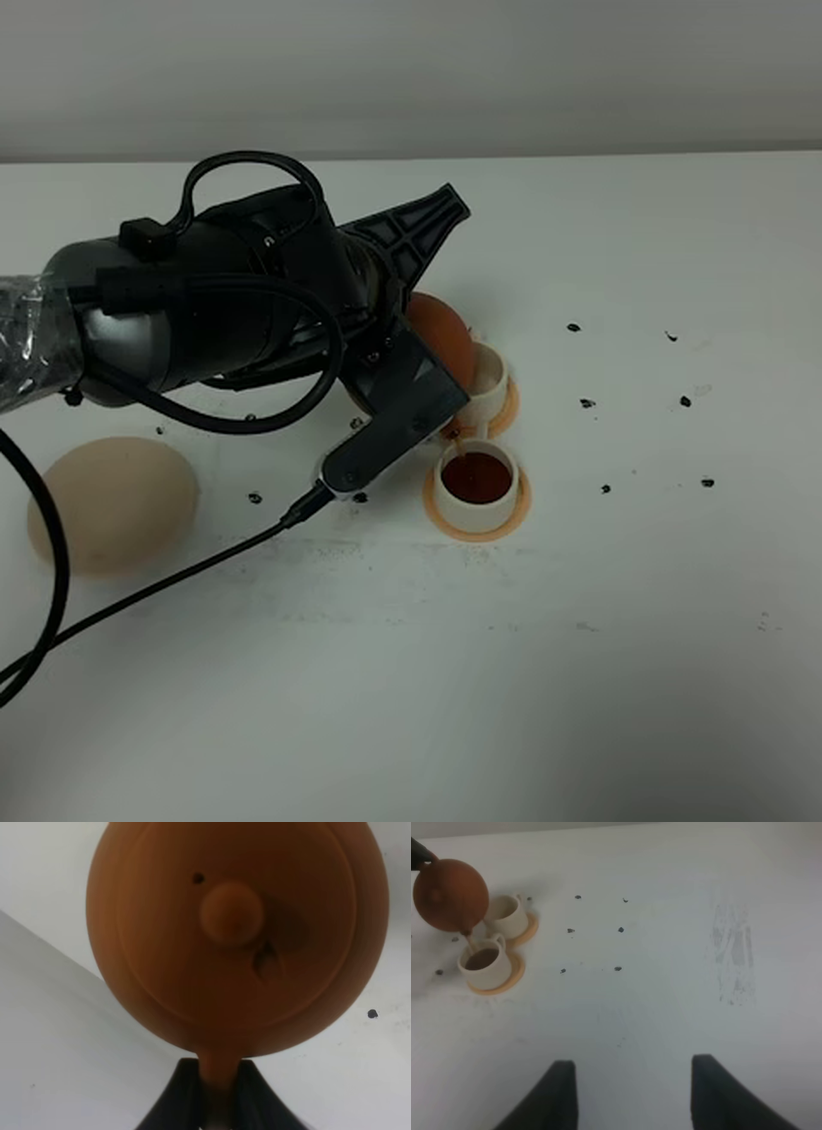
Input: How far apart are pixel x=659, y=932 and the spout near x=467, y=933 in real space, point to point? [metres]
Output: 0.237 m
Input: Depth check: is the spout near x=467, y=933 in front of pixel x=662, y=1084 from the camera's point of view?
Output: no
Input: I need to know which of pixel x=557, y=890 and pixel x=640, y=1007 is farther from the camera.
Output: pixel x=557, y=890
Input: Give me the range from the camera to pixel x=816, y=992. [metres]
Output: 0.417 m
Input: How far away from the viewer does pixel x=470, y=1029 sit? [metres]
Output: 0.452 m
